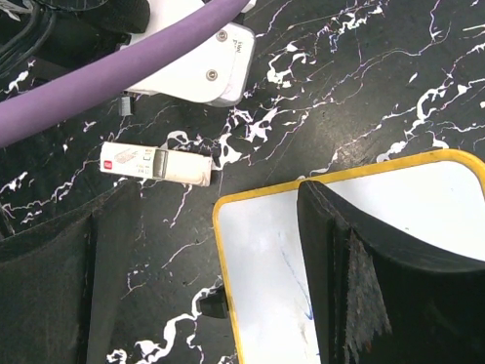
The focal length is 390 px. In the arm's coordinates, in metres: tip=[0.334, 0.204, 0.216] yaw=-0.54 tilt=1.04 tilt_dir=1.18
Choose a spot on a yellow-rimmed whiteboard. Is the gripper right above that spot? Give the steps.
Yellow-rimmed whiteboard: at (439, 196)
Going straight down, the gripper lands at: (268, 192)
Offset right in the picture ≈ 0.098 m
Offset up in the picture ≈ -0.004 m
Picture right, in the arm's axes = (cos(yaw), sin(yaw)) = (cos(-0.54), sin(-0.54)) = (0.858, -0.514)
Picture up, in the arm's axes = (-sin(yaw), cos(yaw)) = (0.514, 0.858)
Move = offset right × picture right + offset up × picture up = 0.098 × (0.858, -0.514) + (-0.004) × (0.514, 0.858) = (0.082, -0.054) m
New position = tip + move = (0.334, 0.204) + (0.082, -0.054) = (0.416, 0.150) m
Length of the move = √(0.082² + (-0.054)²) = 0.098 m
Lined up (within 0.02 m)? 0.098 ≥ 0.02, so no
